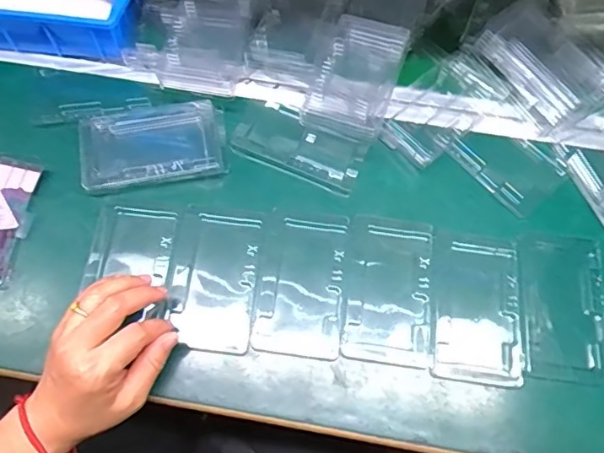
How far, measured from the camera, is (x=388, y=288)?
18.38 inches

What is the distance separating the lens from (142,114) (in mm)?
502

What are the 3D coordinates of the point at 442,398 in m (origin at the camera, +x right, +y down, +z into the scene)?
(0.115, 0.141, 0.444)

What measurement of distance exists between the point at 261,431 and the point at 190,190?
0.265 metres

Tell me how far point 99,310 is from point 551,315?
375 mm

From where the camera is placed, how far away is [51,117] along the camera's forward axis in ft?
1.649

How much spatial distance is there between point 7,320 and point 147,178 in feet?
0.569

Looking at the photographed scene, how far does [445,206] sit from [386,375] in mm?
167

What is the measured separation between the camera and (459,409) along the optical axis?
1.448ft

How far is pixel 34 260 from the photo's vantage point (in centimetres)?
46.4

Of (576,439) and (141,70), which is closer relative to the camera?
(576,439)

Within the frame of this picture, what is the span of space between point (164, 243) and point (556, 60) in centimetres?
43.1

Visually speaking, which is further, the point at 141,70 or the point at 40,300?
the point at 141,70

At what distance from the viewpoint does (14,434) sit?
15.51 inches

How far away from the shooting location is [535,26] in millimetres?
521

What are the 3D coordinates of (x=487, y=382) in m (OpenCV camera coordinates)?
(0.153, 0.128, 0.447)

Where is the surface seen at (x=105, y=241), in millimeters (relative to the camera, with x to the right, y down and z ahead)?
(-181, 14, 474)

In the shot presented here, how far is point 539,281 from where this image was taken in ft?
1.553

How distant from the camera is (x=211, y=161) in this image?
49.1cm

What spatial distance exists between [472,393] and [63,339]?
326 mm
